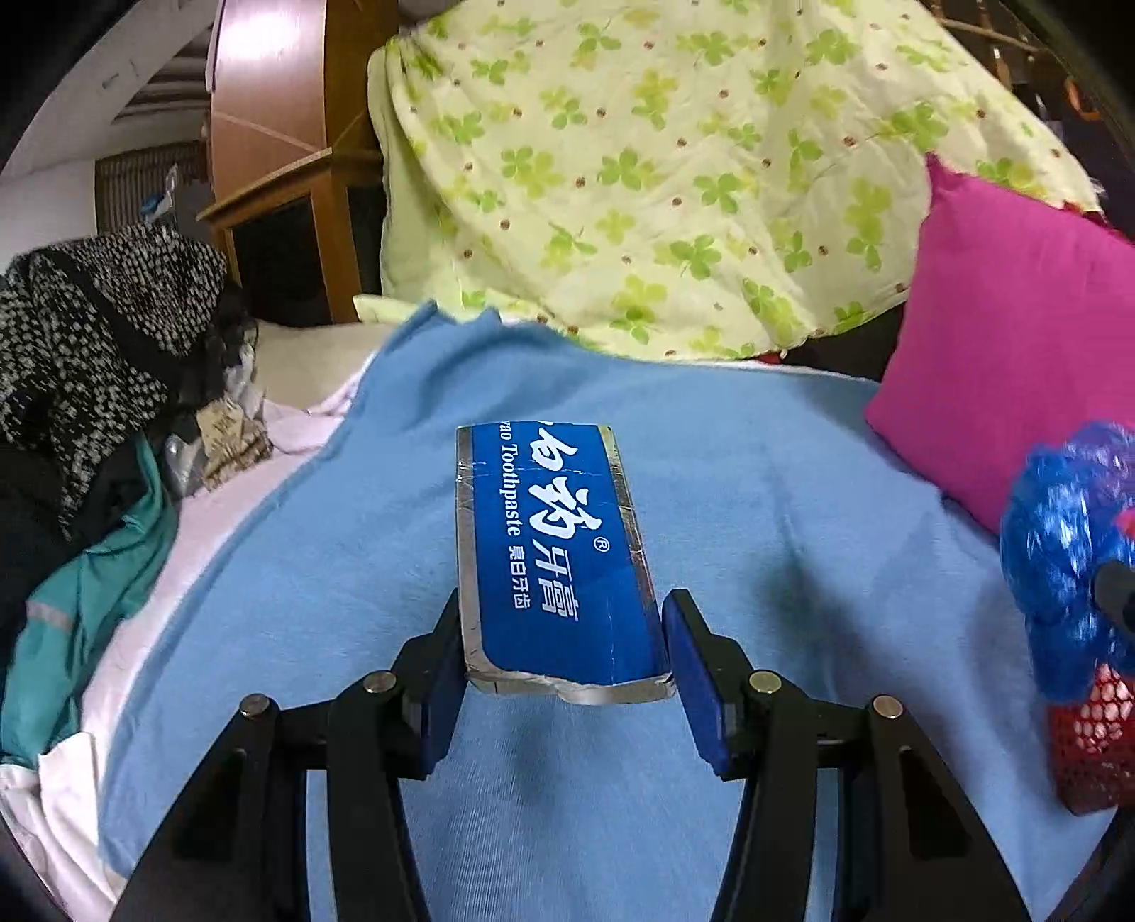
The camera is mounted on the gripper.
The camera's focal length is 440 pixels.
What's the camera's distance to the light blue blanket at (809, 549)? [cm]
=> 30.0 centimeters
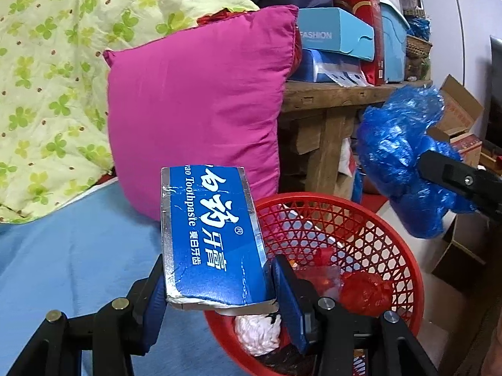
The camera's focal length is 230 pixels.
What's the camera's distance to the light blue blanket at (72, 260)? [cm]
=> 41.3 centimeters
